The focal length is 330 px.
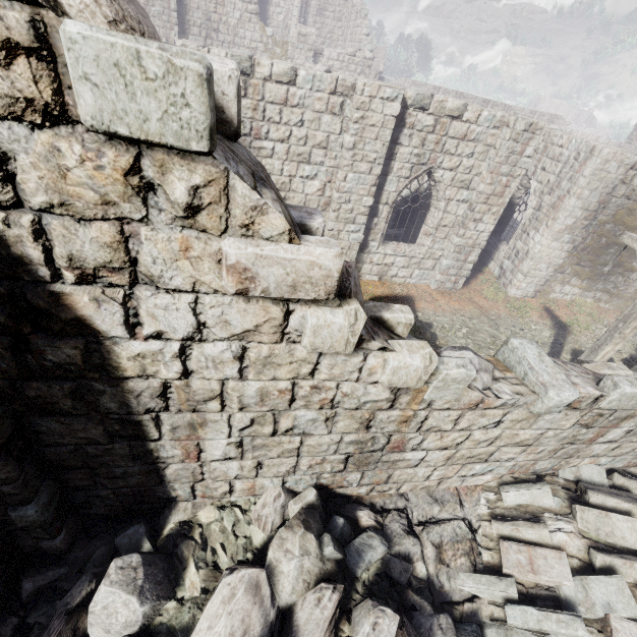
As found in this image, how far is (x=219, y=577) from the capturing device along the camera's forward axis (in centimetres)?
321

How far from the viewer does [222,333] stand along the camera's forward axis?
2289 mm

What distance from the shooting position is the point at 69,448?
9.18ft

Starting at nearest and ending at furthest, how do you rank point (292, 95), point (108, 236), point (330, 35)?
1. point (108, 236)
2. point (292, 95)
3. point (330, 35)

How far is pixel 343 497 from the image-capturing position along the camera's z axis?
14.4ft

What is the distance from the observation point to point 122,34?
126cm

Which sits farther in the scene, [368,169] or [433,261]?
[433,261]

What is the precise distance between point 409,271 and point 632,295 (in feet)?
34.5

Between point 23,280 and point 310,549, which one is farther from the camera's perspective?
point 310,549

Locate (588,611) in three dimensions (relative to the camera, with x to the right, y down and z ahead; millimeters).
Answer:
(2835, 3070, 3452)

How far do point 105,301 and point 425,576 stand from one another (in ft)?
14.8

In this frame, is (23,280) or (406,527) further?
(406,527)

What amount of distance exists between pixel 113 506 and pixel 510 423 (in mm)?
4508

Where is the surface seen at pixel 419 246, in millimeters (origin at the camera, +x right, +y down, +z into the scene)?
(4019, -2861, 12949)

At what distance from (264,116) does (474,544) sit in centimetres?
1064

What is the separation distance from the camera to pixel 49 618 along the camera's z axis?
117 inches

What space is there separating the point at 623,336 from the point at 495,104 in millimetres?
32595

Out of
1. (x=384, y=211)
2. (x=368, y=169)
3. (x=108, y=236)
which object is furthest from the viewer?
(x=384, y=211)

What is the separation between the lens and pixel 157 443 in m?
2.96

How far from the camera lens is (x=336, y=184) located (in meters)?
10.6

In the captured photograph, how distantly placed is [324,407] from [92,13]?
2.86 metres

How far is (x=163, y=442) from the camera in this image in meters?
2.97

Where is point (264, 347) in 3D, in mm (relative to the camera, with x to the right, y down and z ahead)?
(-410, 216, 2441)
